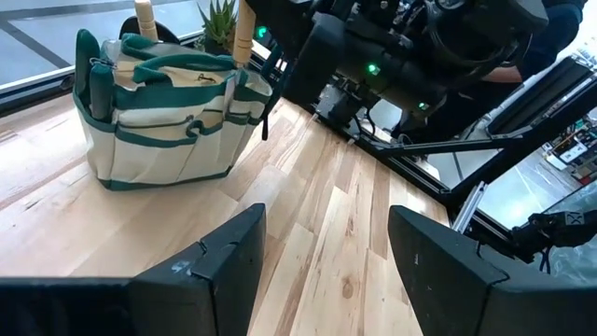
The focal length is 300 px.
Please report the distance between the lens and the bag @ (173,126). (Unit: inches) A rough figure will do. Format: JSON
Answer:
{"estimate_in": 12}
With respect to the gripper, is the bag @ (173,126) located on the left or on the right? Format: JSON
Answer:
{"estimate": "left"}
